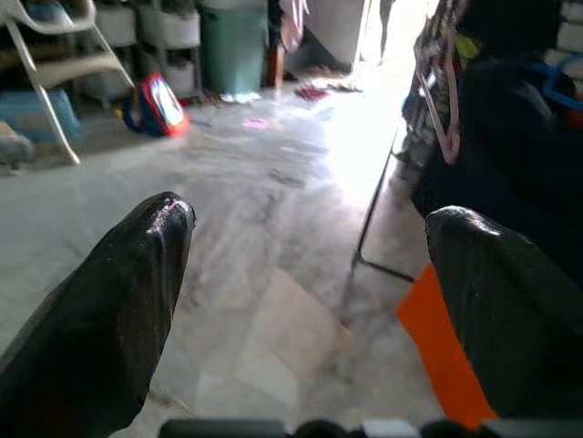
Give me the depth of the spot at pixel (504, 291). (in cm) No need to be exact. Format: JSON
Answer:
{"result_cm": 7}
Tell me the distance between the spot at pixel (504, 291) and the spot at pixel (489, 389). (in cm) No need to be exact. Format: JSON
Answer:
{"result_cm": 2}
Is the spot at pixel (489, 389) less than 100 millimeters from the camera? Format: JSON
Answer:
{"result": true}
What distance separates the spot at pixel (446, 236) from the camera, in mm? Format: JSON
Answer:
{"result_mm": 91}
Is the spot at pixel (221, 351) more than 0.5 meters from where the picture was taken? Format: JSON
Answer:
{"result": true}
